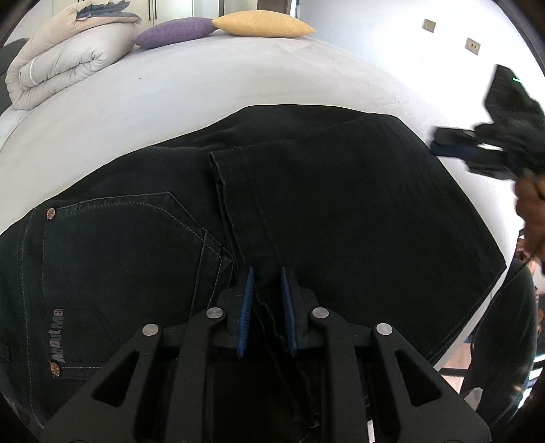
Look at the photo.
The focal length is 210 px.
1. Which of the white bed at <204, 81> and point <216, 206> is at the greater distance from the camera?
the white bed at <204, 81>
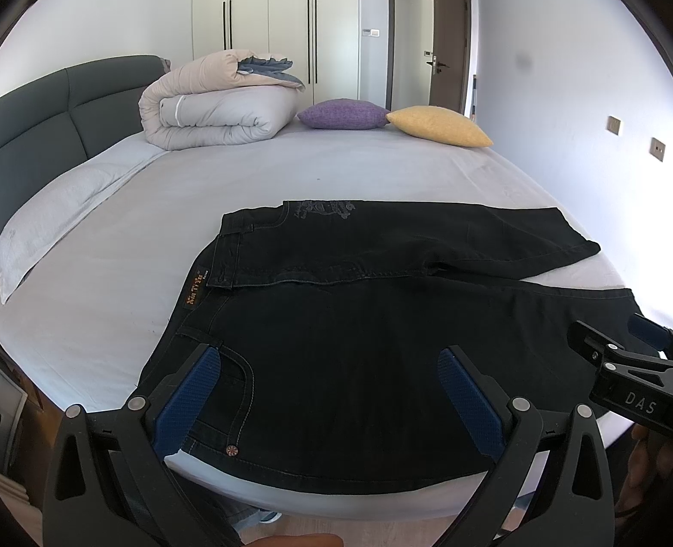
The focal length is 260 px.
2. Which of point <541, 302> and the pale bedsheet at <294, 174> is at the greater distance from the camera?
the pale bedsheet at <294, 174>
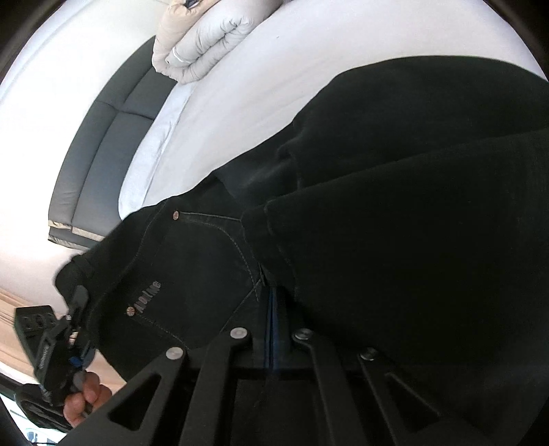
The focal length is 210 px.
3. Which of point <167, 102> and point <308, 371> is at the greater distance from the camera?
point <167, 102>
